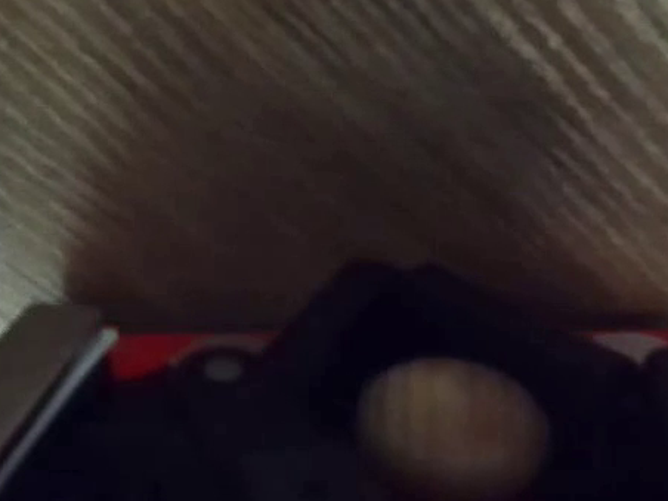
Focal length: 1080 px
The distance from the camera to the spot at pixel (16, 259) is 183 millimetres.
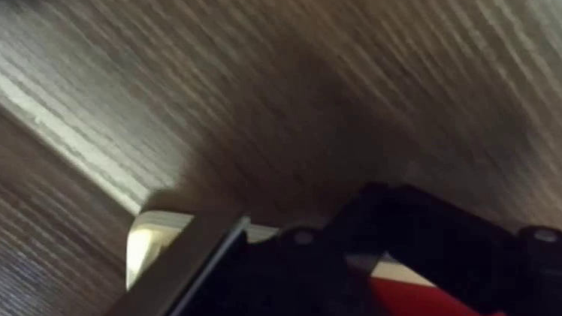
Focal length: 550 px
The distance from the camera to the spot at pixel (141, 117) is 165 millimetres.
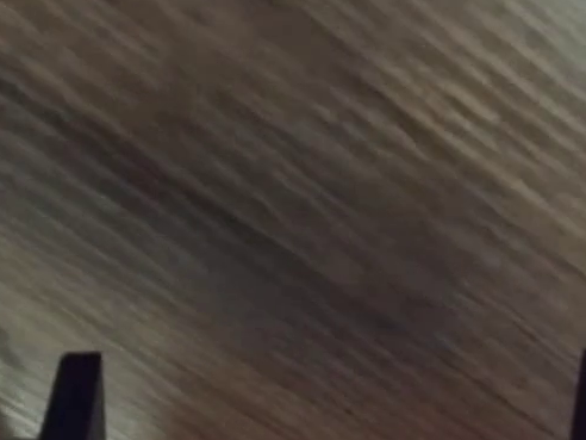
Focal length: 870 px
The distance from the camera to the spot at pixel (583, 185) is 190 millimetres.
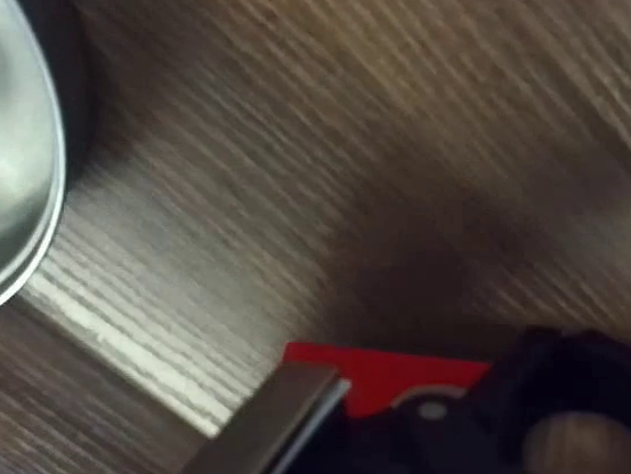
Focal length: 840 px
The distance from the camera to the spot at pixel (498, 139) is 177 millimetres.
